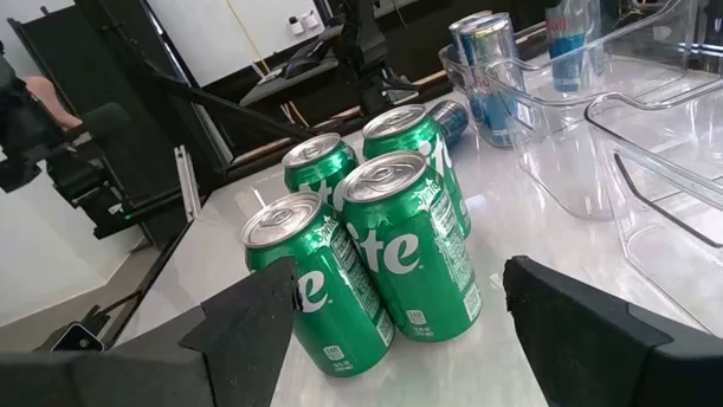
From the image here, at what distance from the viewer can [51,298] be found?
9.102 ft

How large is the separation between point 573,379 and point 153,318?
0.48 m

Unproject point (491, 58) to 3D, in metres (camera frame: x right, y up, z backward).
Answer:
(0.142, 0.158, -0.416)

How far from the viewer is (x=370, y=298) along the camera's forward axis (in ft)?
0.82

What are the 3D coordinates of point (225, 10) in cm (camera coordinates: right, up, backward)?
(-91.2, 129.7, -258.0)

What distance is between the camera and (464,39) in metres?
0.42

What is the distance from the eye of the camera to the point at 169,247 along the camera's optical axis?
62.9cm

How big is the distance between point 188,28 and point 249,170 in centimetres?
226.7

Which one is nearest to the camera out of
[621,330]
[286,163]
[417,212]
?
[621,330]

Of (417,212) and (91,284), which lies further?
(91,284)

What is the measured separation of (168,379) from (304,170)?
263 millimetres

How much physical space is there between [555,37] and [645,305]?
314 mm

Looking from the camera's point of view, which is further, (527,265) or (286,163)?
(286,163)

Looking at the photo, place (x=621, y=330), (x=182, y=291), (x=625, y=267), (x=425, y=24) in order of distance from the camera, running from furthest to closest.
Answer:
(x=425, y=24), (x=182, y=291), (x=625, y=267), (x=621, y=330)

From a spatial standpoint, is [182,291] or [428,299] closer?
[428,299]

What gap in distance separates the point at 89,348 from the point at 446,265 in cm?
39.1

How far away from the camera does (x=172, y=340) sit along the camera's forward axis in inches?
2.43

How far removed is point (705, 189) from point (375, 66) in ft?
1.83

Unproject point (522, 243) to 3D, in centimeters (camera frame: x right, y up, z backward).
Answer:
(13.4, -3.3, -31.8)

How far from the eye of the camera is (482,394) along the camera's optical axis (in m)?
0.22

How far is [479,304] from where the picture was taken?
0.871ft

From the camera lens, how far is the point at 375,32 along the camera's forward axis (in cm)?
64.5

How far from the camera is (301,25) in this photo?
9.038 ft
